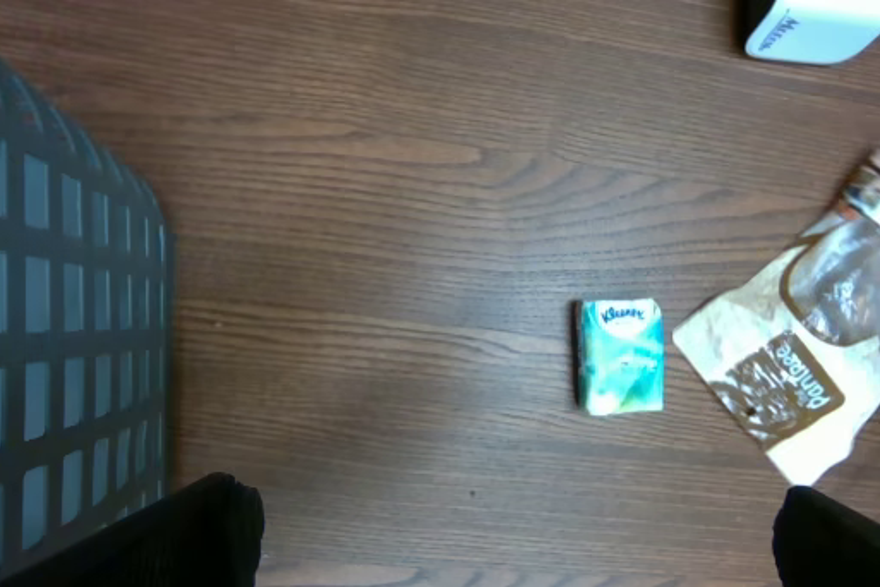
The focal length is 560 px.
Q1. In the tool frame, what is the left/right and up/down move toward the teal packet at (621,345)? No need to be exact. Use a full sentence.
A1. To line the gripper up with the teal packet at (621,345) in its own frame, it should move 7 cm right and 10 cm down.

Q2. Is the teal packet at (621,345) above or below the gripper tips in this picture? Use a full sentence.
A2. The teal packet at (621,345) appears above the gripper tips in the picture.

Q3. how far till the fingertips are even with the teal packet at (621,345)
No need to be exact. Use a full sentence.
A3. Along the gripper's pointing direction, the teal packet at (621,345) lies ahead of the fingertips by 24 cm.

